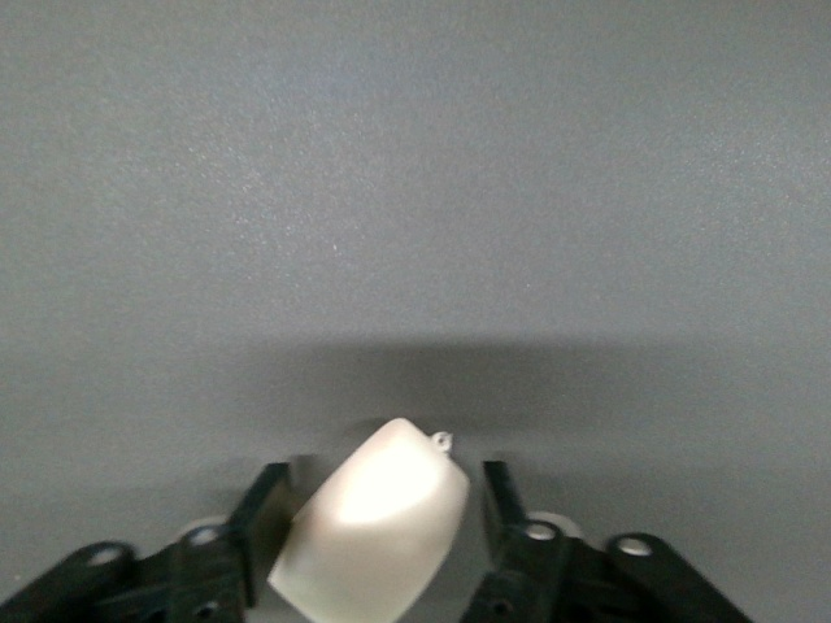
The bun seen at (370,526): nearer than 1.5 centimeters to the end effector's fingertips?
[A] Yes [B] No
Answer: [B]
